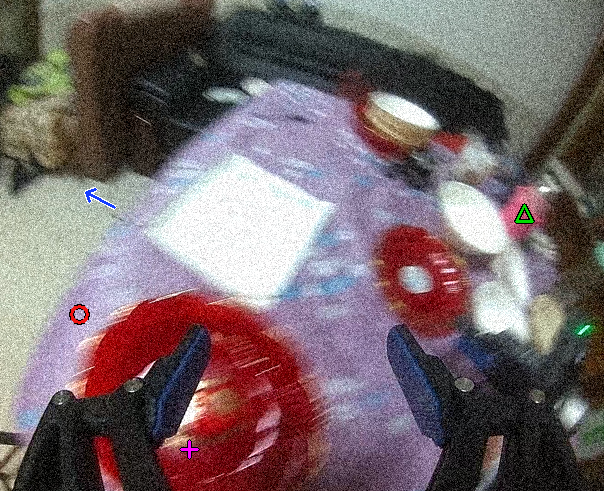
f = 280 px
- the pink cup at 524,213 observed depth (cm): 43.3
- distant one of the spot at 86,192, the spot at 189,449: spot at 86,192
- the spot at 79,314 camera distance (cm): 20.7
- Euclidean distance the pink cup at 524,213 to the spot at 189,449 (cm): 64.8
